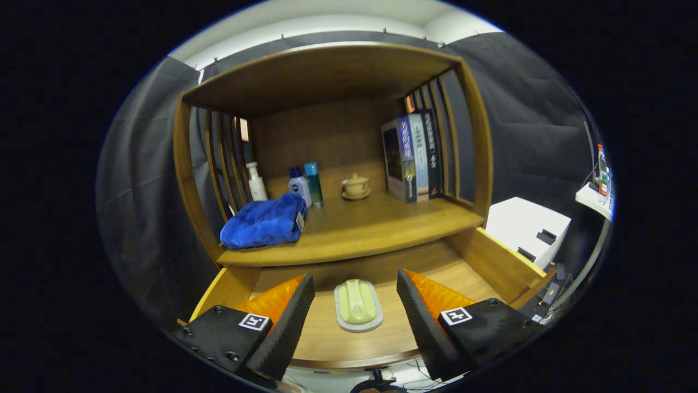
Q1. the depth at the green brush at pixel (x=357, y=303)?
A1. 25.8 cm.

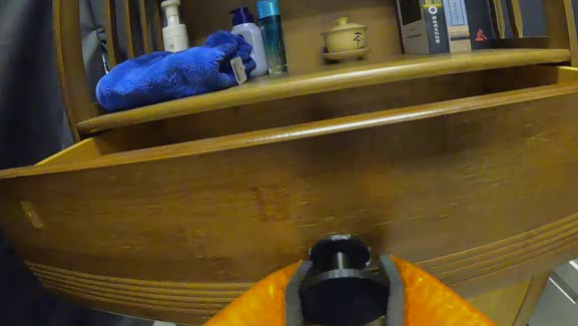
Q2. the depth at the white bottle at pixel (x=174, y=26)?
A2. 51.9 cm.

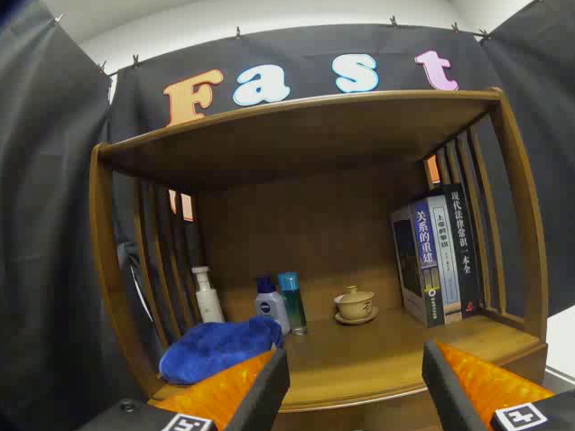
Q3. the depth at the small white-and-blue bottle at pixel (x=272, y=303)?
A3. 58.4 cm.

